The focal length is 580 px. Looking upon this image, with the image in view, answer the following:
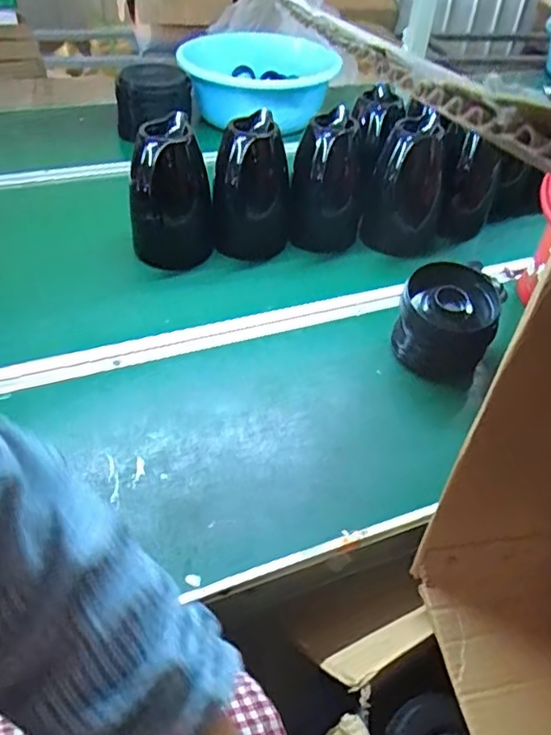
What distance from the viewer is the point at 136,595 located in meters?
0.30

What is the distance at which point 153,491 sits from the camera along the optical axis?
63.5cm

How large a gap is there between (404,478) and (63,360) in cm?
45.4

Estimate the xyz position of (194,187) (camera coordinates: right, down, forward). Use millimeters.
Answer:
(-137, -302, 976)

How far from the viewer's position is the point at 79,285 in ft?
3.36

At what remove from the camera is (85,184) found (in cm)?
108.7

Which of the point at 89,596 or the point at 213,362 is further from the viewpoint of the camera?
the point at 213,362

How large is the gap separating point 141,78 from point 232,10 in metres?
1.19

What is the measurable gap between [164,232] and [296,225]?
216 millimetres

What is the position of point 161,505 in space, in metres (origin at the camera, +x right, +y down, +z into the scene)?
(-0.121, 0.147, 0.621)

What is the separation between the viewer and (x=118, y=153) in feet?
4.69

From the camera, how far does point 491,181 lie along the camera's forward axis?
1.05 meters

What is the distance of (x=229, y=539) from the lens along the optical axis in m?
0.60

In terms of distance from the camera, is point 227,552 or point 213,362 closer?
point 227,552

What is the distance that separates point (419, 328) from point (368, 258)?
0.828ft

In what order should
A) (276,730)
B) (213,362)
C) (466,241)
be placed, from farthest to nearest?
(466,241), (213,362), (276,730)

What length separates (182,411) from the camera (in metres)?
0.72

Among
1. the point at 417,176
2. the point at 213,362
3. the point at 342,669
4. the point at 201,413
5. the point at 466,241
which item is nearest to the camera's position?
the point at 342,669

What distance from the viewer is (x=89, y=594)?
0.917 ft

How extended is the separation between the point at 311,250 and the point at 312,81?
0.56 m

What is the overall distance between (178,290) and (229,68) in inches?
34.60

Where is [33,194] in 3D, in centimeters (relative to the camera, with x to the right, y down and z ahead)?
(-43.9, -31.5, 105.4)

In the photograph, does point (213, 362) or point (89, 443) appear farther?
point (213, 362)
